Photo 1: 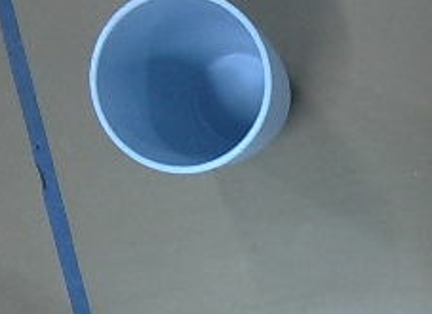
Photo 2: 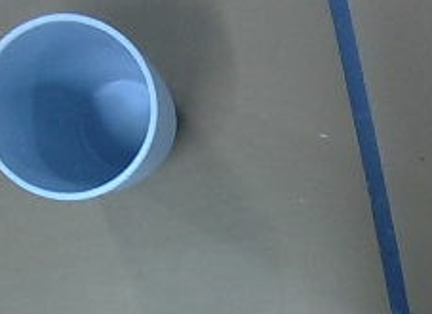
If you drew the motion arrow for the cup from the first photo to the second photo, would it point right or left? left
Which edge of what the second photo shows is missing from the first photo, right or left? right
